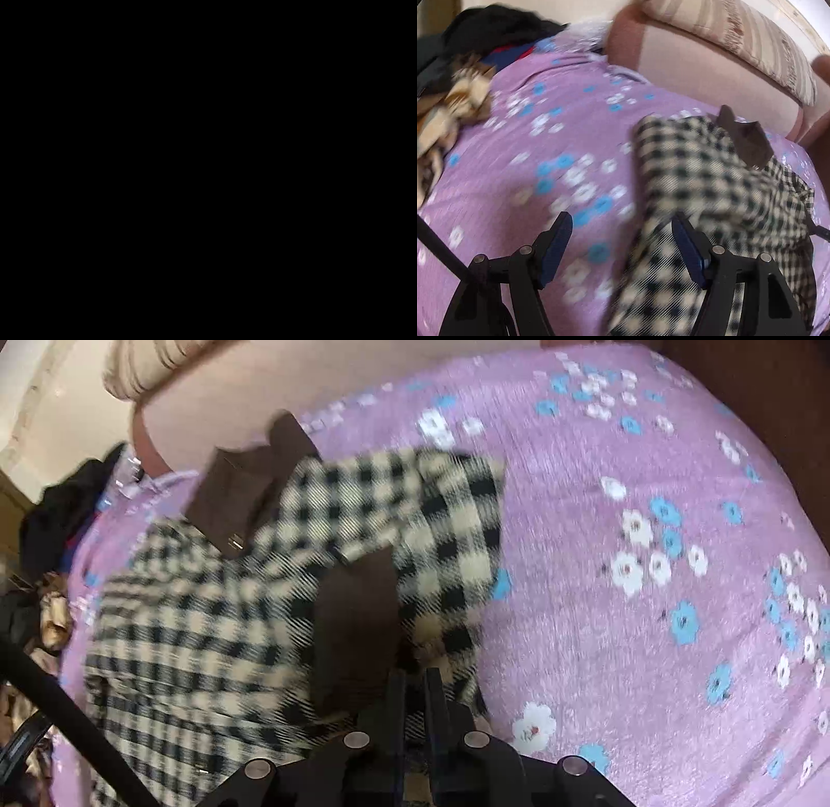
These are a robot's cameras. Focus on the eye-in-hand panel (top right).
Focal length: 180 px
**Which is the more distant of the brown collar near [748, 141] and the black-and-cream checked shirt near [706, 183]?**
My answer is the brown collar.

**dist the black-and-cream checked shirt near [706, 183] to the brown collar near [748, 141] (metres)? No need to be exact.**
I get 0.21 m.

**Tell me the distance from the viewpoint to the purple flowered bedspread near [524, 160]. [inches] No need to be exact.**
8 in from the camera.

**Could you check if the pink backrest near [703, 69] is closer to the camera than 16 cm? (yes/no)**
no

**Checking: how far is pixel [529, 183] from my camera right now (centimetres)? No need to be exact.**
About 19 cm from the camera.

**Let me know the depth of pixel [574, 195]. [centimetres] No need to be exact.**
Pixel [574, 195] sits about 20 cm away.

